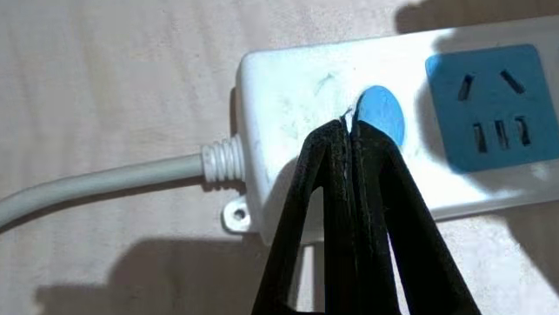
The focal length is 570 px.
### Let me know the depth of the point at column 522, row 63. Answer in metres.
0.172 m

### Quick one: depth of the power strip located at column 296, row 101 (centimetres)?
16.8 cm

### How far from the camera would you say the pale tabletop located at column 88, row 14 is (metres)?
0.202 m

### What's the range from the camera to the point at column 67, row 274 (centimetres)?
18.0 cm

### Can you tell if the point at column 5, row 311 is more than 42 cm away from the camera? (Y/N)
N

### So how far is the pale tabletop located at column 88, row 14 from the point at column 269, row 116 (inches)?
3.3 in

